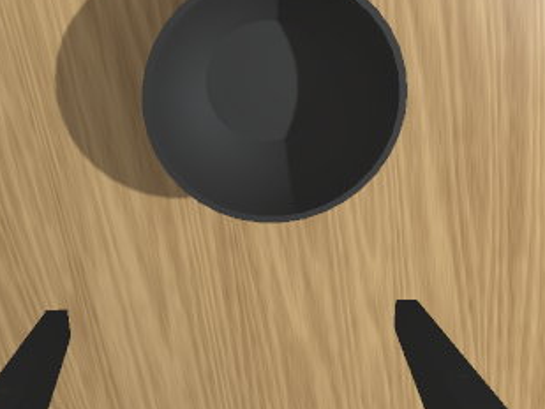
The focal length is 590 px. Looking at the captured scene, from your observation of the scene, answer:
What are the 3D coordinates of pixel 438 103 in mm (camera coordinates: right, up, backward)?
(76, 47, -273)

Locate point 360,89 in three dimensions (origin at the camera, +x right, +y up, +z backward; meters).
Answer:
(0.037, 0.050, -0.251)

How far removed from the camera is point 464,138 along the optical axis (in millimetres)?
281

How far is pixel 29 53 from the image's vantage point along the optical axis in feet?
0.806

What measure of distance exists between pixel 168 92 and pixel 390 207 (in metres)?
0.123

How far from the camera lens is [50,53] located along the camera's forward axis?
24.7cm

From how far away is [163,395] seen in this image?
0.328 metres

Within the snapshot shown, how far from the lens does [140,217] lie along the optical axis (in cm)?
28.3

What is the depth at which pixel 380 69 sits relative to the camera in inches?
9.37

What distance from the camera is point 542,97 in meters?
0.276

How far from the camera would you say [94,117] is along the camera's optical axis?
0.260 metres

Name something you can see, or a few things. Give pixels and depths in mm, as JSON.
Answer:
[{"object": "bowl", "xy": [274, 94], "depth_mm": 260}]
